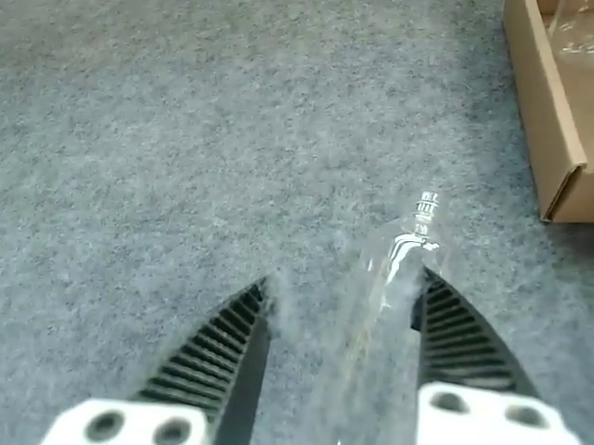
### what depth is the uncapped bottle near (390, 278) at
19.0 cm.

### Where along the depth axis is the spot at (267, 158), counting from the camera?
That's 24.2 cm.

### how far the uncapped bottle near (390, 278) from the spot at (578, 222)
Roughly 8.5 cm in a straight line.

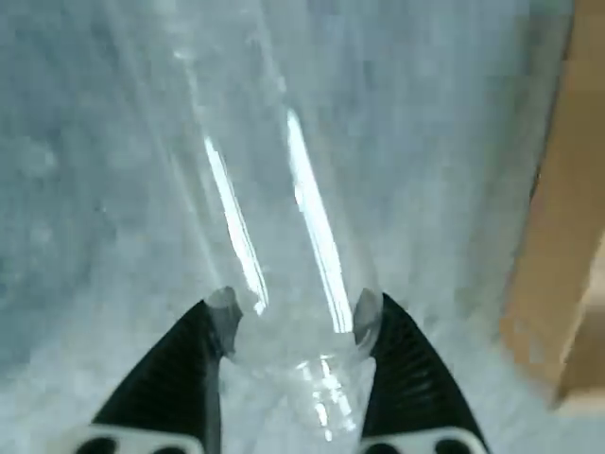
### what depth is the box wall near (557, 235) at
17.1 cm.

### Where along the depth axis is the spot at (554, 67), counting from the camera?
That's 16.7 cm.

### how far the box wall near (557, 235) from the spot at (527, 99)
Roughly 5.5 cm in a straight line.

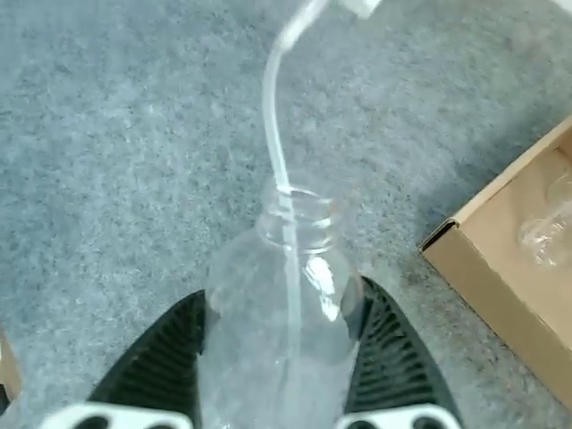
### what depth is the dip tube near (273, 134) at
25.7 cm.

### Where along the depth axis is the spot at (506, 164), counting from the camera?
That's 27.7 cm.

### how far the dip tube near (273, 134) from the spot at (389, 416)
Roughly 20.6 cm in a straight line.

